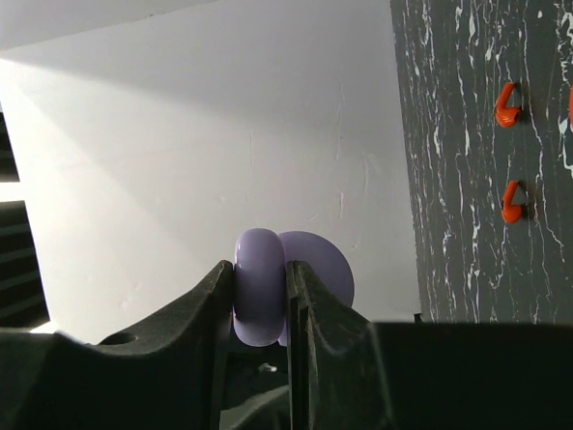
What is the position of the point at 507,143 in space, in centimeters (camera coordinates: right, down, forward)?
(17.7, -5.7, 30.5)

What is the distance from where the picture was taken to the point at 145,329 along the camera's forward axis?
0.253ft

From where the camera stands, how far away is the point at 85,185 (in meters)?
0.914

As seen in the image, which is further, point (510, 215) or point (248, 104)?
point (248, 104)

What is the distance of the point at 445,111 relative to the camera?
465mm

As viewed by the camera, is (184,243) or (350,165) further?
(184,243)

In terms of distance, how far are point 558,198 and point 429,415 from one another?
26.7 centimetres

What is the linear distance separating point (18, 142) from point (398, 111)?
35.59 inches

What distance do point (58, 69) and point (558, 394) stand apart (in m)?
1.078

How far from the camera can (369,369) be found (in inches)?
1.57

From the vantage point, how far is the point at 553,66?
0.761 feet

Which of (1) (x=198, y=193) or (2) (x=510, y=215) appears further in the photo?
(1) (x=198, y=193)

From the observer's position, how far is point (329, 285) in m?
0.156

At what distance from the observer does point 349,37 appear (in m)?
0.795

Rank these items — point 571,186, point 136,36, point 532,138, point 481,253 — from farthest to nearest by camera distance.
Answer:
1. point 136,36
2. point 481,253
3. point 532,138
4. point 571,186

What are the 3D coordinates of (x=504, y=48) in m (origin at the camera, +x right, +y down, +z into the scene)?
(0.167, -0.127, 0.292)

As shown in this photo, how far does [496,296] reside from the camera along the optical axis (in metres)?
0.364

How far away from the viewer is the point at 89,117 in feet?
2.918

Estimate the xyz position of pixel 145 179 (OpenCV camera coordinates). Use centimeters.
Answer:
(-33.2, -8.4, 89.1)

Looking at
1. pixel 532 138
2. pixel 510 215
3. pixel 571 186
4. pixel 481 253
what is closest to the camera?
pixel 571 186

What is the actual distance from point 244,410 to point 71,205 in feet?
2.830

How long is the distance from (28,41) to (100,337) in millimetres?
737

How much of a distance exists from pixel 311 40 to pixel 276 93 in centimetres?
13.0
